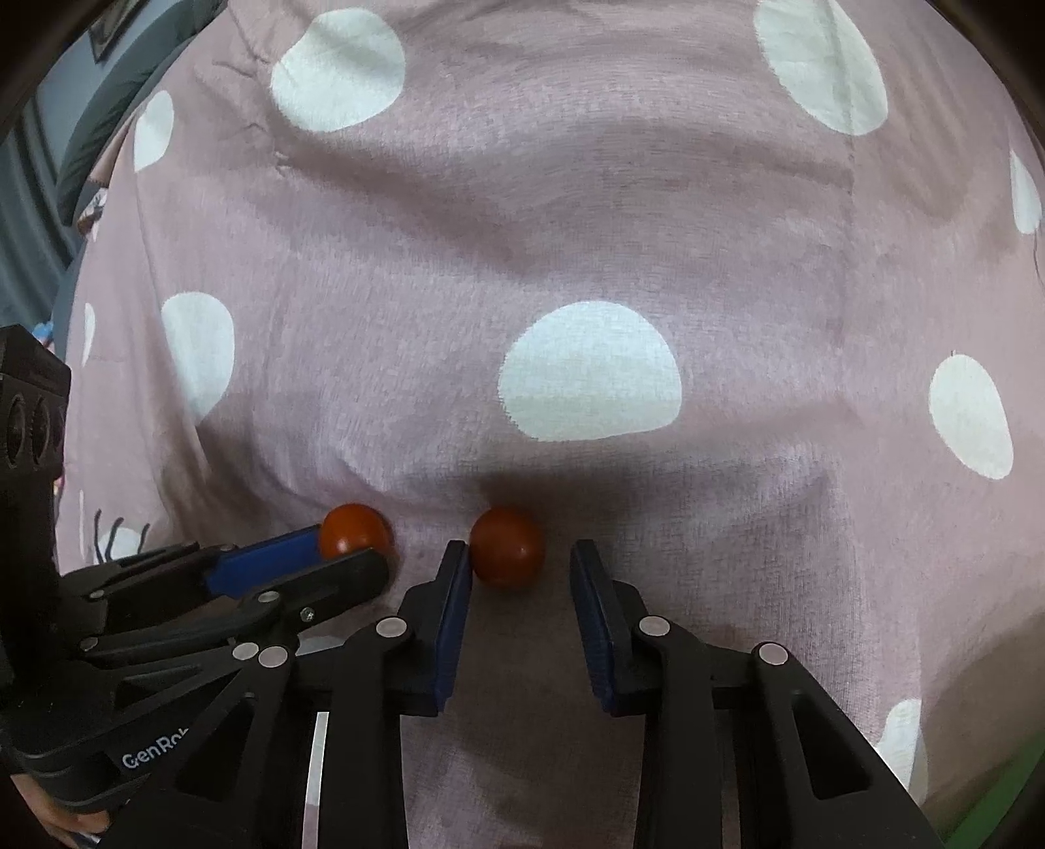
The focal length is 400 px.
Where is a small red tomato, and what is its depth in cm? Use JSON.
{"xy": [506, 543], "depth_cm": 11.6}
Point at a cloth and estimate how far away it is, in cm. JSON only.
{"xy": [694, 284], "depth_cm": 14.0}
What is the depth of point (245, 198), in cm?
14.2
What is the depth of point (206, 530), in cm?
16.2
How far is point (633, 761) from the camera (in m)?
0.081
